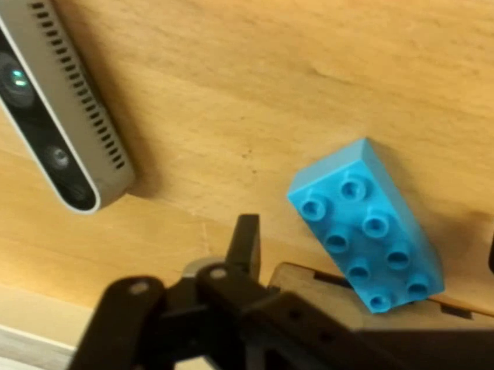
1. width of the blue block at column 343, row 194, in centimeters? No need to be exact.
3
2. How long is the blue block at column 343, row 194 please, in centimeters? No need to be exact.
6
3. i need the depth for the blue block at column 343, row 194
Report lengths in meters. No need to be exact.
0.15
